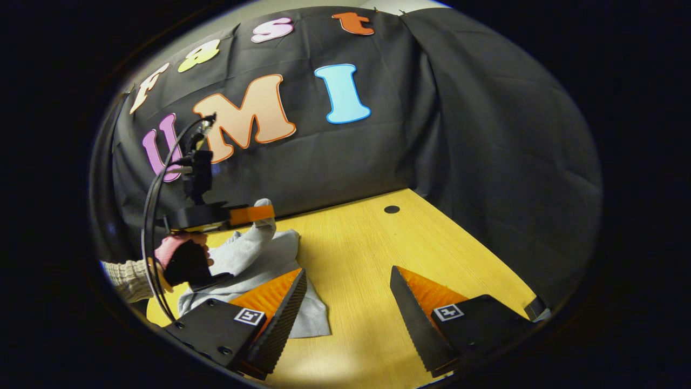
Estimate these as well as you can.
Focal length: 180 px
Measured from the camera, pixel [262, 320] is 6.1 centimetres away.
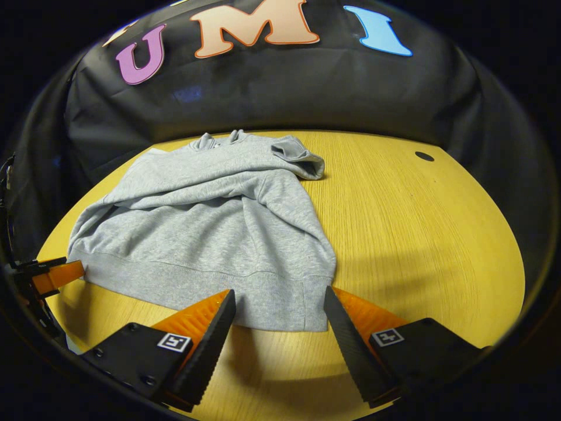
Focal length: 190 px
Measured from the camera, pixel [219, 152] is 34.7 centimetres away.
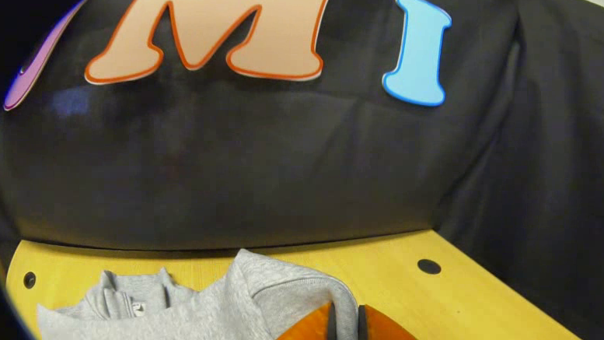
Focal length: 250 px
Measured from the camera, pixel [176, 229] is 32.2 centimetres away.
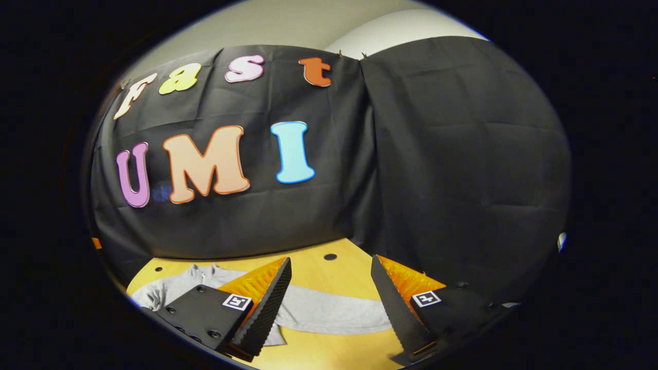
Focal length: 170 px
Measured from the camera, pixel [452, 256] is 62.9 centimetres away.
